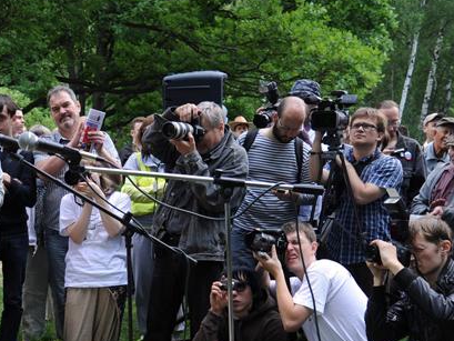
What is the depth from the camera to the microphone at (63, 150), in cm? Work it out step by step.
Edge pixels: (21, 134), (101, 157)
Real size across the view ≈ 25.4 cm
Size in pixels = √((101 - 21)² + (157 - 134)²) = 83 px
Focal length ≈ 720 px
Distance = focal length × real size / size in pixels = 720 × 25.4 / 83 = 220.3 cm
